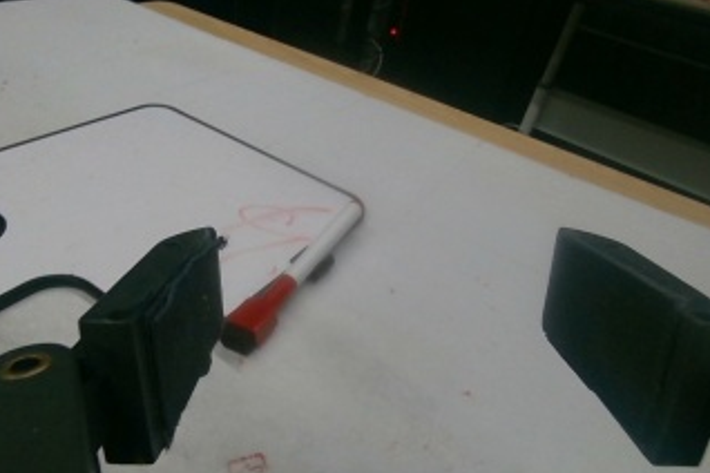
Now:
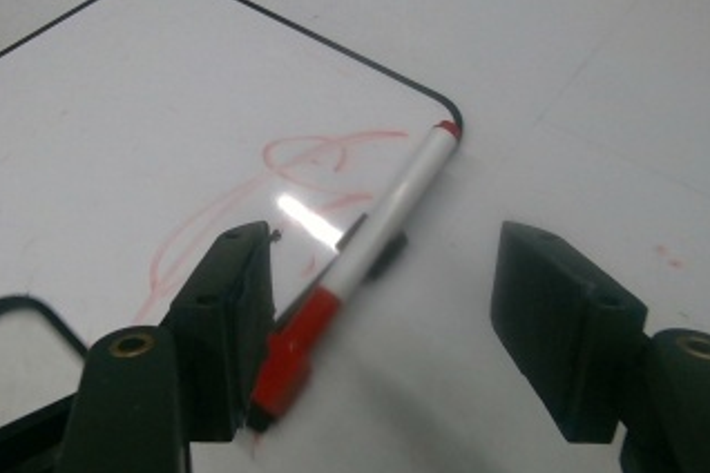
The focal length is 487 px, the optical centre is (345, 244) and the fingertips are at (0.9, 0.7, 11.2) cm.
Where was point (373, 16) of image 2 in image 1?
[306, 150]
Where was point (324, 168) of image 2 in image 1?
[280, 223]
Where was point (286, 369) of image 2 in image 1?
[264, 311]
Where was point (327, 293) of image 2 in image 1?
[289, 277]
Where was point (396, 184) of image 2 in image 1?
[325, 230]
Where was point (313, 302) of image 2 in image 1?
[279, 282]
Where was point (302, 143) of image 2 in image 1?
[264, 209]
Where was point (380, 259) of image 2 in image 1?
[317, 270]
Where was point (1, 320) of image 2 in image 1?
[45, 292]
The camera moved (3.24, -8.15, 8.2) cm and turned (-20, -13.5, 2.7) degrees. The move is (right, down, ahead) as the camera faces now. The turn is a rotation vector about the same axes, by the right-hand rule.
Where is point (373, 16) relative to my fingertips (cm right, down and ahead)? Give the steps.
Same point in image 1: (306, 150)
Lens distortion: small
Without the rotation = (306, 150) rotated by (20, 13.5, -2.7) degrees = (416, -51)
Parallax in y = -51 − 16 = -67 px
Pixels from centre = -51 − 244 = -295 px
Depth = (focal length × move down − pixels from centre × move ahead) ÷ parallax = (487 × (-8.15) − (-295) × 8.2) ÷ (-67) = (-3969.05 − (-2419)) ÷ (-67) = -1550.05 ÷ (-67) = 23.1 cm
Right of the camera = (x − centre x) × depth ÷ focal length = (373 − 345) × 23.1 ÷ 487 = 1.3 cm
Down from the camera = (y − centre y) × depth ÷ focal length = (16 − 244) × 23.1 ÷ 487 = -10.8 cm
Offset = (right, down, depth) − fingertips = (1.3, -10.8, 23.1) − (0.9, 0.7, 11.2) = (0.4, -11.5, 11.9) cm
Would the fingertips close on that exact spot? no
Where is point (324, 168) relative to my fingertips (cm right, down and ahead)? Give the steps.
Same point in image 1: (280, 223)
Lens distortion: small
Without the rotation = (280, 223) rotated by (20, 13.5, -2.7) degrees = (391, 43)
Parallax in y = 43 − 168 = -125 px
Pixels from centre = 43 − 244 = -201 px
Depth = (focal length × move down − pixels from centre × move ahead) ÷ parallax = (487 × (-8.15) − (-201) × 8.2) ÷ (-125) = (-3969.05 − (-1648.2)) ÷ (-125) = -2320.85 ÷ (-125) = 18.6 cm
Right of the camera = (x − centre x) × depth ÷ focal length = (324 − 345) × 18.6 ÷ 487 = -0.8 cm
Down from the camera = (y − centre y) × depth ÷ focal length = (168 − 244) × 18.6 ÷ 487 = -2.9 cm
Offset = (right, down, depth) − fingertips = (-0.8, -2.9, 18.6) − (0.9, 0.7, 11.2) = (-1.7, -3.6, 7.4) cm
Would the fingertips close on that exact spot? no
